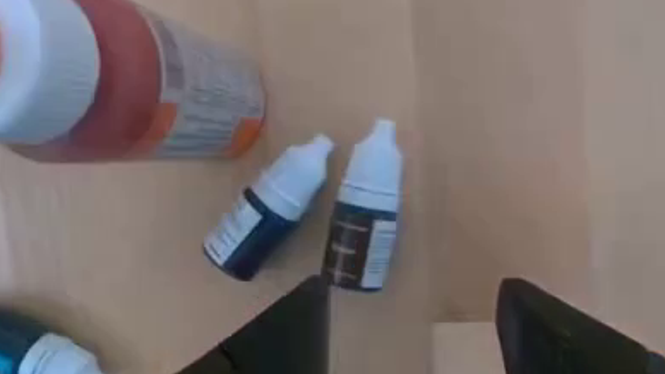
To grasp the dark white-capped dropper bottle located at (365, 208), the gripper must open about 18 millimetres.
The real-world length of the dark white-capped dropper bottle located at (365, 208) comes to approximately 51 millimetres.
